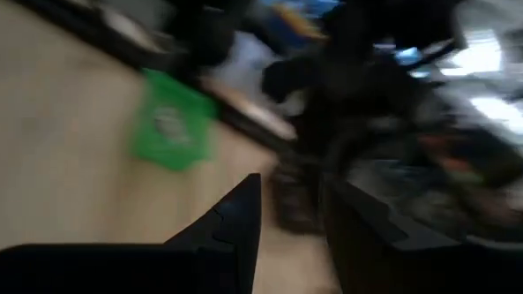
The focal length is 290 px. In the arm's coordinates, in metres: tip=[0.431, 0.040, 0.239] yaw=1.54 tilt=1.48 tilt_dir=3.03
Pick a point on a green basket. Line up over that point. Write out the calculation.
Green basket: pixel (176, 114)
Going straight down, the gripper lands: below the picture
Gap right in the picture ≈ -0.036 m
Gap up in the picture ≈ 0.375 m
Picture right, in the arm's axes = (cos(yaw), sin(yaw)) = (cos(1.54), sin(1.54)) = (0.031, 1.000)
Picture up, in the arm's axes = (-sin(yaw), cos(yaw)) = (-1.000, 0.031)
Move = gap right × picture right + gap up × picture up = -0.036 × (0.031, 1.000) + 0.375 × (-1.000, 0.031) = (-0.376, -0.024) m
New position = tip + move = (0.431, 0.040) + (-0.376, -0.024) = (0.055, 0.016) m
Length of the move = √((-0.376)² + (-0.024)²) = 0.377 m
Lined up to begin with (within 0.02 m)? 0.377 ≥ 0.02, so no
